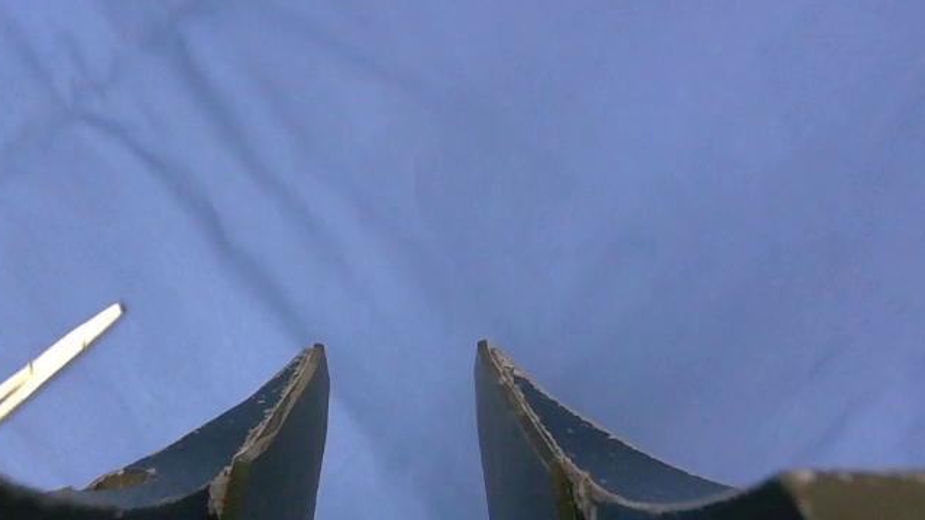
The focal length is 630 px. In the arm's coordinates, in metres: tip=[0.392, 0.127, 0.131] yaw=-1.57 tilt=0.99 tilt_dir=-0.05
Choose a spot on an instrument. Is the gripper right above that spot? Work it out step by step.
Instrument: pixel (10, 393)
Spot straight below the gripper: (379, 357)
Offset right in the picture ≈ -0.150 m
Offset up in the picture ≈ -0.015 m
Picture right, in the arm's axes = (cos(yaw), sin(yaw)) = (cos(-1.57), sin(-1.57)) = (0.001, -1.000)
Picture up, in the arm's axes = (-sin(yaw), cos(yaw)) = (1.000, 0.001)
Move = offset right * picture right + offset up * picture up = -0.150 * (0.001, -1.000) + (-0.015) * (1.000, 0.001) = (-0.015, 0.150) m
Goal = tip + move = (0.392, 0.127) + (-0.015, 0.150) = (0.377, 0.277) m
Length of the move = sqrt((-0.015)^2 + 0.150^2) = 0.151 m
Lined up (within 0.02 m)? 0.151 >= 0.02, so no
